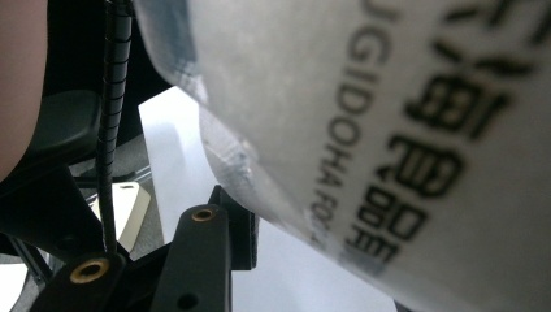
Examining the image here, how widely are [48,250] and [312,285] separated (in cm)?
31.4

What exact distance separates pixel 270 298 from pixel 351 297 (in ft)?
0.178

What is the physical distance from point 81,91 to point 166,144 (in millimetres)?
95

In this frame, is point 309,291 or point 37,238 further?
point 37,238

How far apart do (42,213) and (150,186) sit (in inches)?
37.69

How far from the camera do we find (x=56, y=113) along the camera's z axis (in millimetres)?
248

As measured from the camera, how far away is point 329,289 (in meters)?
0.186

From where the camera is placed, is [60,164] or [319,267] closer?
[319,267]

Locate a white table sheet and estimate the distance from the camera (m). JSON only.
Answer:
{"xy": [176, 150], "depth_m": 0.312}

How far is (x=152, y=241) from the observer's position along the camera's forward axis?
1.071m

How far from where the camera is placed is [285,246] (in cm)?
21.2

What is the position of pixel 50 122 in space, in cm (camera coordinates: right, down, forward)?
(-19.3, -2.8, 24.0)

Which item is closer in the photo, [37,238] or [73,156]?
[73,156]

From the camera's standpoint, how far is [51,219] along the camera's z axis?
29.2 centimetres

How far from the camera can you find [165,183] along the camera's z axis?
287mm

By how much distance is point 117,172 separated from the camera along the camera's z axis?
4.236 ft

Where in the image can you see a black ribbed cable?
(112,98)

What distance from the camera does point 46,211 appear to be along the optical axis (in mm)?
283

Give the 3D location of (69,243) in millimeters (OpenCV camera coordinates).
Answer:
(-237, 102, 323)
